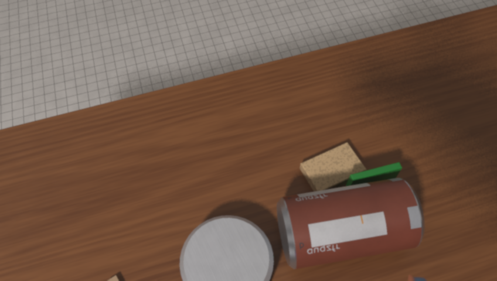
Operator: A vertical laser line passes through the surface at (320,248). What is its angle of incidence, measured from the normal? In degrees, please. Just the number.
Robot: 51
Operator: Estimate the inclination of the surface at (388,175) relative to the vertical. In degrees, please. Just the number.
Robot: 0
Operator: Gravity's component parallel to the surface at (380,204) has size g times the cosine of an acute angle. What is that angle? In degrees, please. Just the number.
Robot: 88
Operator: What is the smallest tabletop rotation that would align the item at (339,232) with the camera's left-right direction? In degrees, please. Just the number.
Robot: 10
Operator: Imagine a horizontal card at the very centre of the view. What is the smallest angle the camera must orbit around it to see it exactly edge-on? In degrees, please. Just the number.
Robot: 59
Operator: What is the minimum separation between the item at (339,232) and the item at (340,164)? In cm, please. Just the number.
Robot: 1.4
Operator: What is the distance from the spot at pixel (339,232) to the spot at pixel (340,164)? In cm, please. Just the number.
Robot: 10.4
